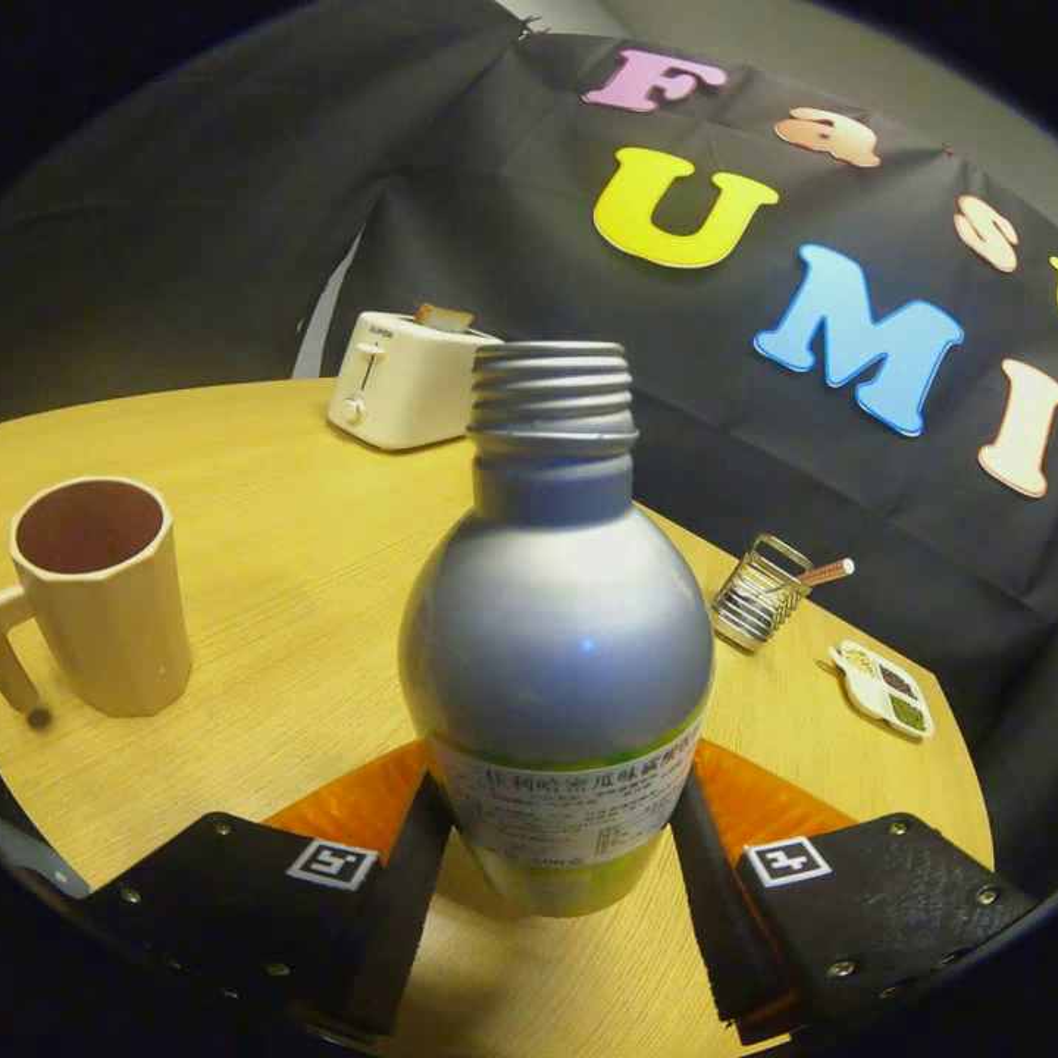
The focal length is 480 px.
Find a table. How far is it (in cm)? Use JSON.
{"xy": [275, 485], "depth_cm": 42.6}
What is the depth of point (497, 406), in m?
0.076
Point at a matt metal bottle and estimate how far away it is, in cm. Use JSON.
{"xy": [559, 632], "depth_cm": 7.4}
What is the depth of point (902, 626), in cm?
67.6
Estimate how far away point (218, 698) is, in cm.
20.5
